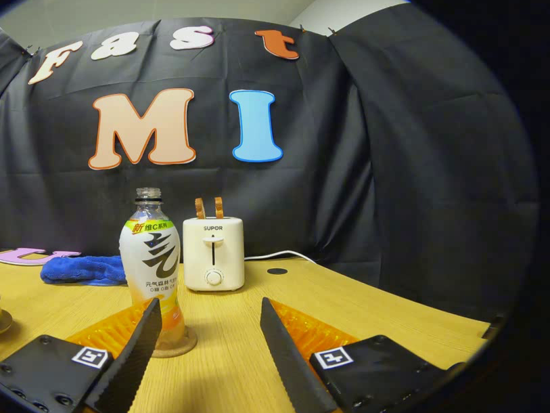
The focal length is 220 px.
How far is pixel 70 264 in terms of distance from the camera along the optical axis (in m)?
0.31

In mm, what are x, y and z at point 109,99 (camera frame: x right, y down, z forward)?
(-614, -506, 567)

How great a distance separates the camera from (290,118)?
0.76 m

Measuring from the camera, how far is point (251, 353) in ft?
0.69

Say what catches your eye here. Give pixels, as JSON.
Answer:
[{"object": "clear plastic water bottle", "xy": [151, 265]}]

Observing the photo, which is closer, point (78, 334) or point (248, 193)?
point (78, 334)

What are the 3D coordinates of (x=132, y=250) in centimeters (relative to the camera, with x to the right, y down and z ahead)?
(-12.9, 4.8, 16.4)

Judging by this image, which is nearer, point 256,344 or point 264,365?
point 264,365

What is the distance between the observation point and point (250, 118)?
2.373 feet

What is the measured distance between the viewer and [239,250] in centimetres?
43.5

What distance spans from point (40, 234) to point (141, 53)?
1.04 m

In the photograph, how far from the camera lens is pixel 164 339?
17.8cm

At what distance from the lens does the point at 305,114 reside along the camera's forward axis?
773 millimetres

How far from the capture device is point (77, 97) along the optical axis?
0.52 meters

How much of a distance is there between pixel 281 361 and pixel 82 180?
853mm

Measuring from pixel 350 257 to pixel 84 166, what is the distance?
1.07 meters

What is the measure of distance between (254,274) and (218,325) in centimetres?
29.5

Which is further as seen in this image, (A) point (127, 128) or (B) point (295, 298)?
(A) point (127, 128)
